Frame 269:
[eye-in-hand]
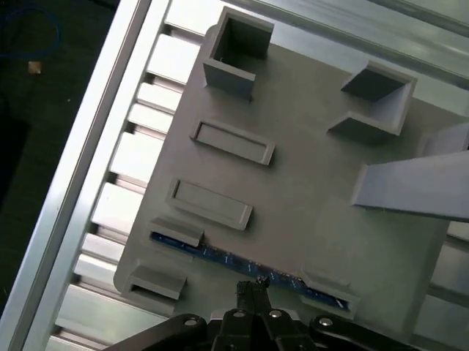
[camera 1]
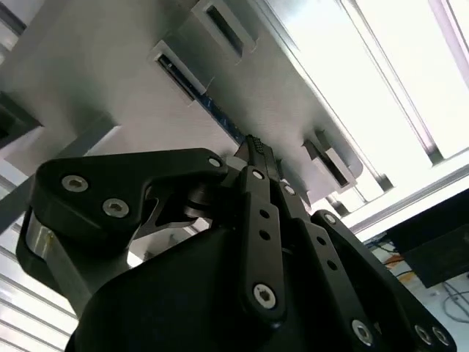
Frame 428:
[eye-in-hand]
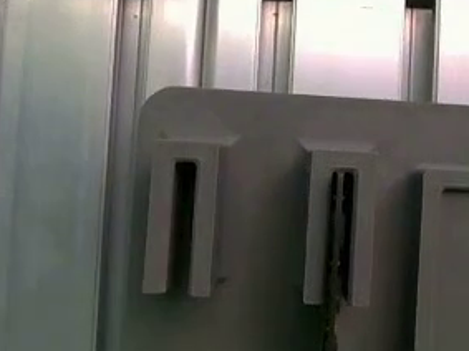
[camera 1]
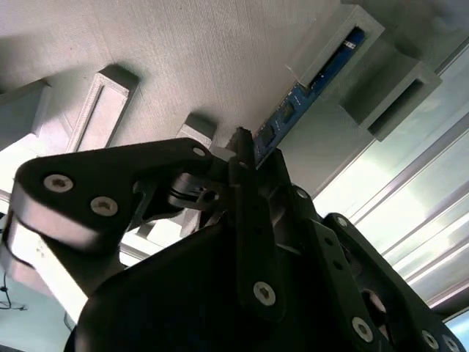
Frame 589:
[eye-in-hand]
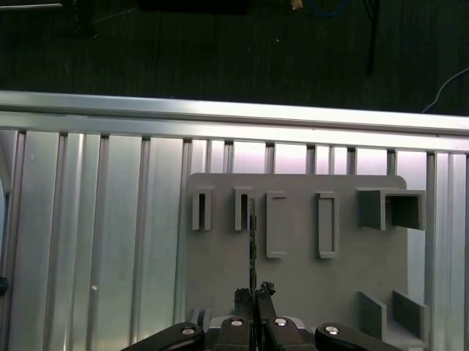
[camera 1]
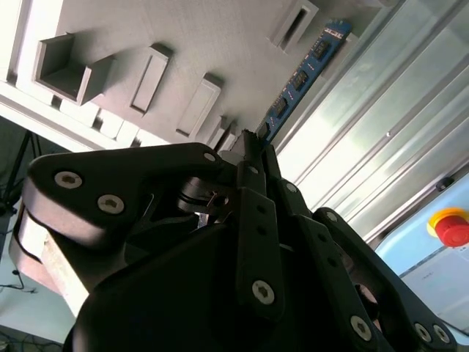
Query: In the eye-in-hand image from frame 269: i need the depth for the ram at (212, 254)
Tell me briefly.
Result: Its depth is about 19.0 cm.
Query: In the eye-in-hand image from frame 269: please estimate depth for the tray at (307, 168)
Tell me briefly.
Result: 20.9 cm.
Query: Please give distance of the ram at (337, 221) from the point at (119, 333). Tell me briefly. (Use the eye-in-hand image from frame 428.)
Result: roughly 6.9 cm
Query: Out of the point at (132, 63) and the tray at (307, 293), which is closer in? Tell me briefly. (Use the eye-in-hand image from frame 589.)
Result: The nearer one is the tray at (307, 293).
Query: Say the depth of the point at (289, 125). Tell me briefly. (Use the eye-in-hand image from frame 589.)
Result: Roughly 28.0 cm from the viewpoint.
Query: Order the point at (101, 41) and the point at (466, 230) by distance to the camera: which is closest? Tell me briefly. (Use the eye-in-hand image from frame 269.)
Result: The point at (466, 230) is closest.
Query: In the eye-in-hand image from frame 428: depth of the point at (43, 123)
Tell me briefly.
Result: Approximately 18.2 cm.
